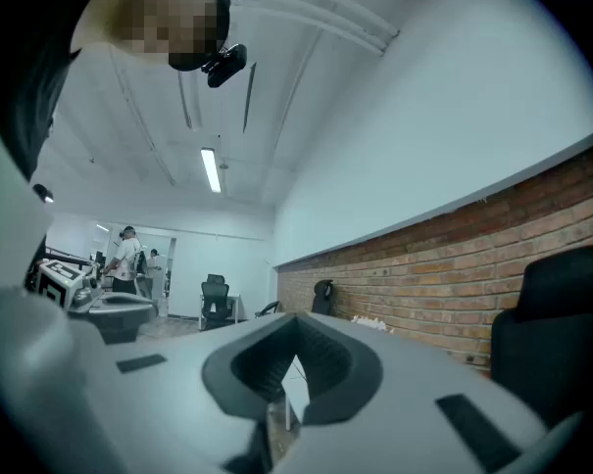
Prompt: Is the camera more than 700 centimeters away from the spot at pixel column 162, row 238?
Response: no

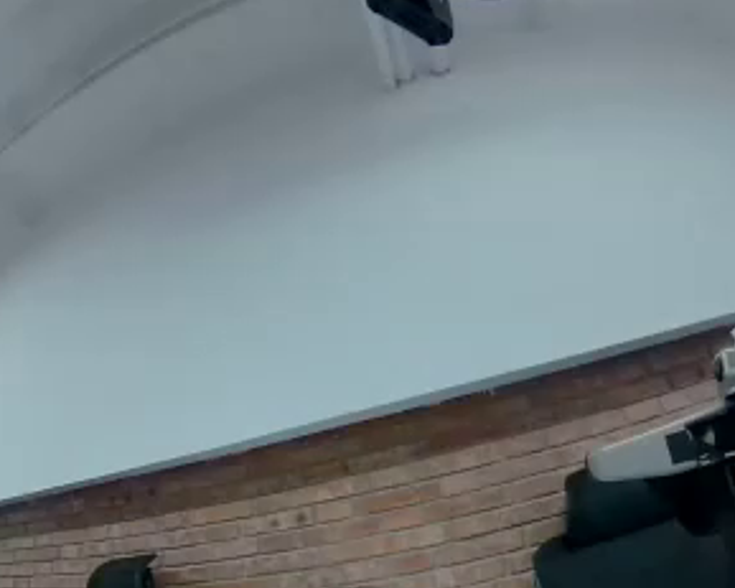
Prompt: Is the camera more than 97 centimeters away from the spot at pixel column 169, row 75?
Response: yes

